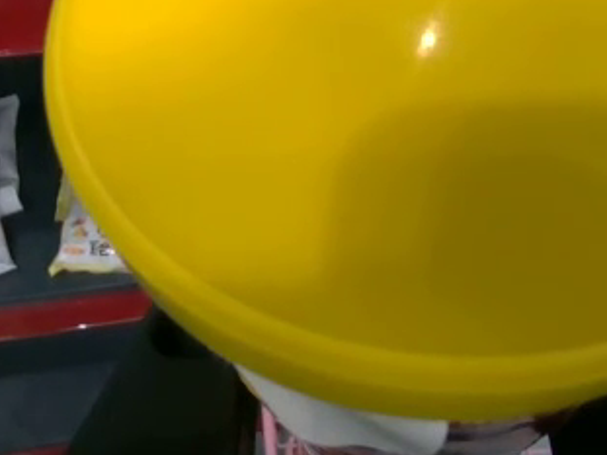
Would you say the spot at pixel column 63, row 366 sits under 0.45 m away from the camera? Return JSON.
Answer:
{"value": false}
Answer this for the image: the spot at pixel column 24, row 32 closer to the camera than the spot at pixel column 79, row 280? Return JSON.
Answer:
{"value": true}
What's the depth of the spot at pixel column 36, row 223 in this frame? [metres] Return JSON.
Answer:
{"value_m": 0.760}
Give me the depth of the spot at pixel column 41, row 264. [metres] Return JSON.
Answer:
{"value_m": 0.736}
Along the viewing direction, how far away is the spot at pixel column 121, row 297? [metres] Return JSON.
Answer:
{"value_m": 0.728}
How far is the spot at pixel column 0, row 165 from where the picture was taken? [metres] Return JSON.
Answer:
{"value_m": 0.770}
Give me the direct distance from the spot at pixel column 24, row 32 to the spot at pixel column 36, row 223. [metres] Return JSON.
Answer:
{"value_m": 0.417}
